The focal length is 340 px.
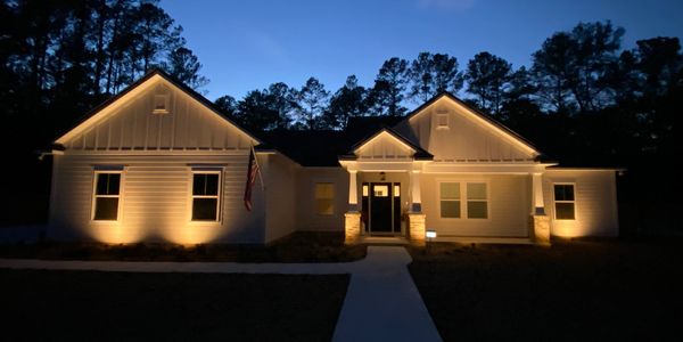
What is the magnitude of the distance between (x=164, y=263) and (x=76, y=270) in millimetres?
1953

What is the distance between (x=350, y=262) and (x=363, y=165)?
4225 mm

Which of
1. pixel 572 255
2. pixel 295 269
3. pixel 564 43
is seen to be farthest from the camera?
pixel 564 43

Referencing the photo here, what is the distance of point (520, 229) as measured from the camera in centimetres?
1469

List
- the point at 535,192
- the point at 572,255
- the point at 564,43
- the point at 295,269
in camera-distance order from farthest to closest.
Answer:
the point at 564,43, the point at 535,192, the point at 572,255, the point at 295,269

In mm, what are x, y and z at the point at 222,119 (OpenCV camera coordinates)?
(-4167, -1814, 11891)

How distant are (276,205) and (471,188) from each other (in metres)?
8.56

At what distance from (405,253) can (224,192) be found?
21.1 ft

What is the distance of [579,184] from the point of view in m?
14.7

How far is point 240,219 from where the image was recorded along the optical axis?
38.1ft

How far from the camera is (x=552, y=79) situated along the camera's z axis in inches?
1443

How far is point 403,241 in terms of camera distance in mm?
12781

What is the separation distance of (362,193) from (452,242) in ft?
13.8

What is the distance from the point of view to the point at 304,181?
52.2ft

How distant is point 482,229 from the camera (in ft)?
48.6

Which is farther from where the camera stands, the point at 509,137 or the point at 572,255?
the point at 509,137

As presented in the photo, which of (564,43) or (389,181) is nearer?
(389,181)

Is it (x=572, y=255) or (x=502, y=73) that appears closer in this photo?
(x=572, y=255)

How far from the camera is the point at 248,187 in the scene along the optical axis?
10.8 m

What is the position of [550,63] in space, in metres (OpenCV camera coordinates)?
(22.54, -11.61, 36.62)

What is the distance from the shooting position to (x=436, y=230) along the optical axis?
49.1 feet

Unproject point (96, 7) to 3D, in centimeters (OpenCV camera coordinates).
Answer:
(-2131, -1419, 2948)

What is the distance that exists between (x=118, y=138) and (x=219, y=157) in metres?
3.80
